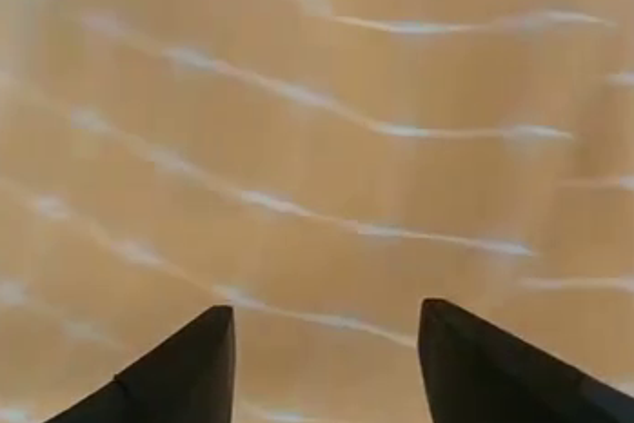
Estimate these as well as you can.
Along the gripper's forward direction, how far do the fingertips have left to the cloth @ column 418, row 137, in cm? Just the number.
9.2

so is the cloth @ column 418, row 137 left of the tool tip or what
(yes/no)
No.

